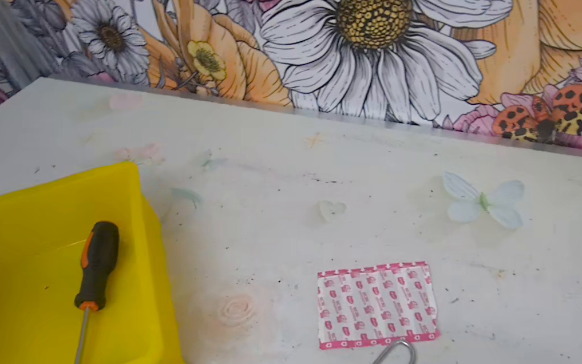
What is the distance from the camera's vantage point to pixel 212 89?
723 mm

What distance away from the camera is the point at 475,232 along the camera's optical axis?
39.2cm

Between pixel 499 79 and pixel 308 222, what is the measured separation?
31.7 cm

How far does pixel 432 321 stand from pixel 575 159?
31.1 cm

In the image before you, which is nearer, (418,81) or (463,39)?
(463,39)

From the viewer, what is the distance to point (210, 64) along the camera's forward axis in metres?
0.694

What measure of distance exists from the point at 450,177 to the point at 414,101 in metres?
0.152

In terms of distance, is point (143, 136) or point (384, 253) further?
point (143, 136)

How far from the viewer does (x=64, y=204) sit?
18.38 inches

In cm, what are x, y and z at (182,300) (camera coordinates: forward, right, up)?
(39.8, -10.2, -11.1)

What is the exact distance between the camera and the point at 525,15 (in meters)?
0.441

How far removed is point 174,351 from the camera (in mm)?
326

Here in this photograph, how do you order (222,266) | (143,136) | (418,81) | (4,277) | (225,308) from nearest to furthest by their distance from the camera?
(225,308)
(222,266)
(4,277)
(418,81)
(143,136)

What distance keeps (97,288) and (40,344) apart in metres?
0.064

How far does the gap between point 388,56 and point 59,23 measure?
550 millimetres

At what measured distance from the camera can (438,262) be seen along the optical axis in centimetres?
37.3

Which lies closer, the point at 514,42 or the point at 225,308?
the point at 225,308

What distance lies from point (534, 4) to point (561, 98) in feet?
0.396

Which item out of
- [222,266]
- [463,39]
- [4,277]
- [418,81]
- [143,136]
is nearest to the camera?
[222,266]

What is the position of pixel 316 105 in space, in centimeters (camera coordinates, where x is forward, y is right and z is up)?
(64.2, 4.6, 11.0)

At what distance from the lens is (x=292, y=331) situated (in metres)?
0.350

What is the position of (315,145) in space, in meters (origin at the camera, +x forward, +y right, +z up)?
(0.536, 0.036, 0.043)

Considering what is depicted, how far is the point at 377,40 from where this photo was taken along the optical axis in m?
0.542
